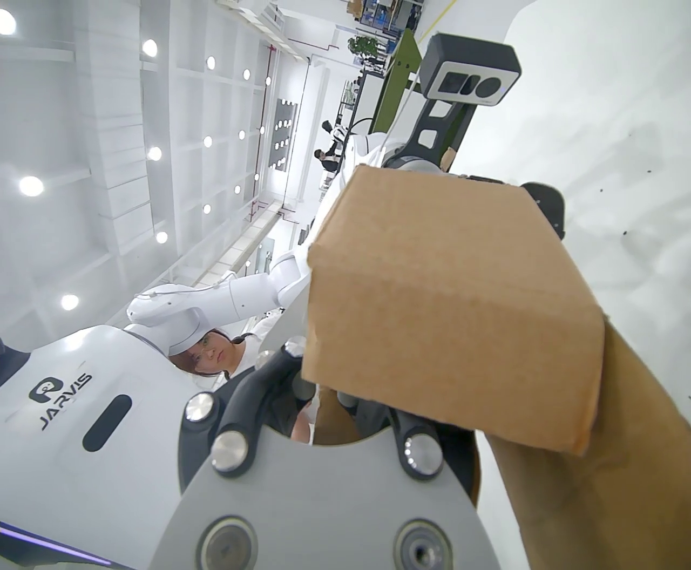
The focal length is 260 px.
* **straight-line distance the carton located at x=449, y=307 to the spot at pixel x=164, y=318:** 0.57 m
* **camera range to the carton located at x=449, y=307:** 0.05 m
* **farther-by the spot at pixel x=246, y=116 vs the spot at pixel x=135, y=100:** 2.39 m
